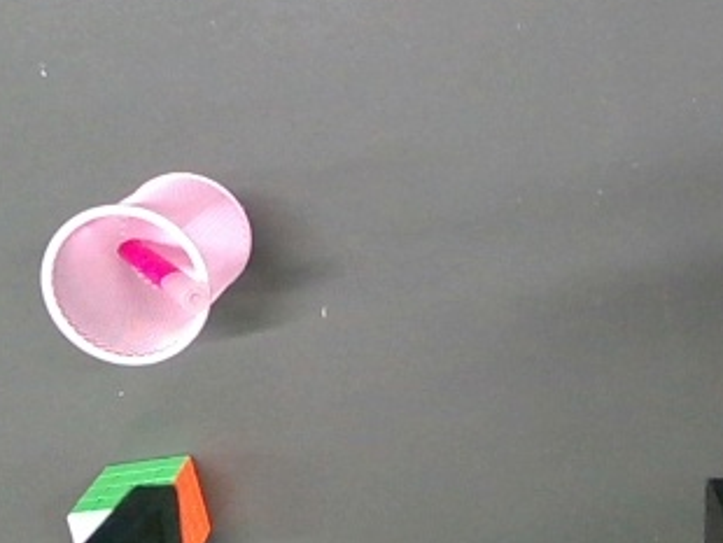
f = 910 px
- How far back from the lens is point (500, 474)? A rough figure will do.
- Approx. 617 mm
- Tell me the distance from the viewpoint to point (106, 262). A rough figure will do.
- Approx. 564 mm
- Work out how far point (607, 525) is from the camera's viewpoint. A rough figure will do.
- Approx. 617 mm
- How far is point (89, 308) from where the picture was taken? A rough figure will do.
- Approx. 541 mm
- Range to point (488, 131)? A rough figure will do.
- Approx. 546 mm
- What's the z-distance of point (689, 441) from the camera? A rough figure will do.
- Approx. 589 mm
